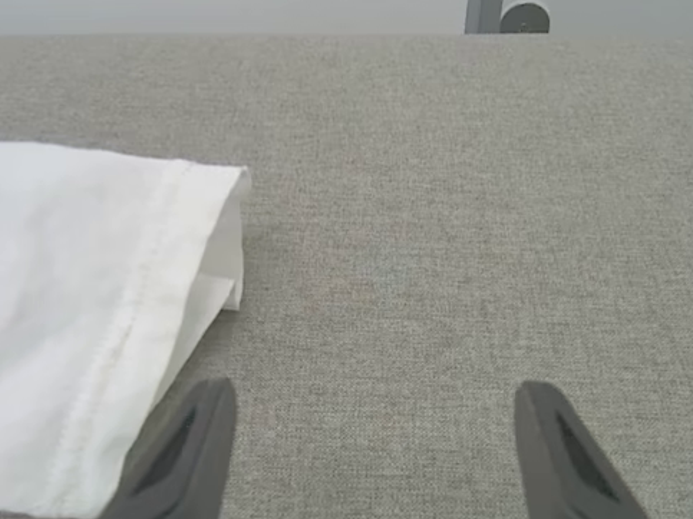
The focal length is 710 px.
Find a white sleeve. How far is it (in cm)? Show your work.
Location: (58, 247)
Edges: (32, 513), (52, 145)
Apparent span = sqrt((52 - 32)^2 + (513 - 145)^2) = 369 px
Physical span ≈ 9.1 cm
Depth = focal length * physical span / apparent span = 710 * 9.1 / 369 = 17.5 cm
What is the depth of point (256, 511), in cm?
18.2
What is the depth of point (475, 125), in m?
0.291
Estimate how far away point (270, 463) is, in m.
0.189
